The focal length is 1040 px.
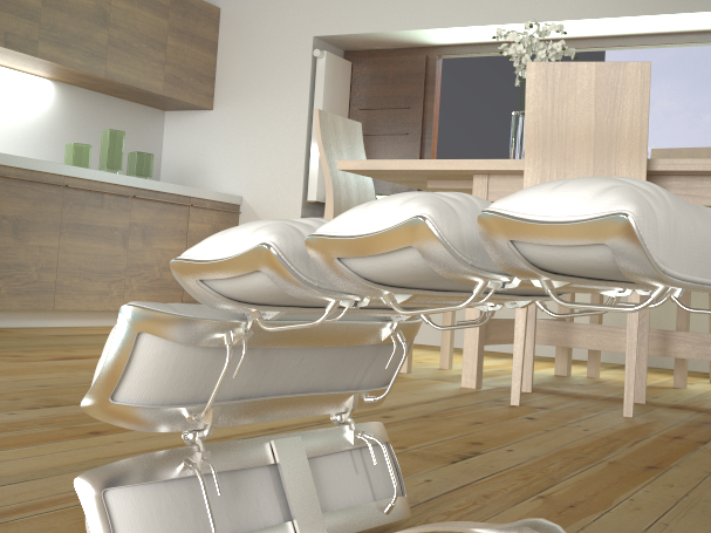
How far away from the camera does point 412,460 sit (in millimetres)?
2004

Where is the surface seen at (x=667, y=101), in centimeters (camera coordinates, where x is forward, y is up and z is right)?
(567, 90, 170)

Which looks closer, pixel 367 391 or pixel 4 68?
pixel 367 391

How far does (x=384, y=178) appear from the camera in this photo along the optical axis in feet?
12.7

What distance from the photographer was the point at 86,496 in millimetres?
1030

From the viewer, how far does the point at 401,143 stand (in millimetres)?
6332

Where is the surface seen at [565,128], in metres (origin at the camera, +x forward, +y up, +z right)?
(3.07, 0.41, 0.62)

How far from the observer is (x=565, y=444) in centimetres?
236

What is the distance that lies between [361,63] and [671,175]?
3.55 m

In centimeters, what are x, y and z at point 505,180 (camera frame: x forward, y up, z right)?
(348, 29, 50)

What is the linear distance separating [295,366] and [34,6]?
4438 millimetres

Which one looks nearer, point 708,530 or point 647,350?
point 708,530

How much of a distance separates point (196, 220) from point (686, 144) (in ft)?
9.09

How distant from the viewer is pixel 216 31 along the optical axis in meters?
6.51

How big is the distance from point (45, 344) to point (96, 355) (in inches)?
15.9

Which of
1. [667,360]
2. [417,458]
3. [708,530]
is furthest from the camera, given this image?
[667,360]

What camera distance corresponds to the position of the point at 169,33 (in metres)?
6.10

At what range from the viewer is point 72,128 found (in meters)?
5.95

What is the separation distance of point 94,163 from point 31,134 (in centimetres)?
54

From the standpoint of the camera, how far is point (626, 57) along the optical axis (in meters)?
5.78

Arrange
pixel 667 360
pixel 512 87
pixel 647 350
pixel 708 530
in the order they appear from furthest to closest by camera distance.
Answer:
pixel 512 87, pixel 667 360, pixel 647 350, pixel 708 530

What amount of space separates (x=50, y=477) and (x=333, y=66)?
4.93m
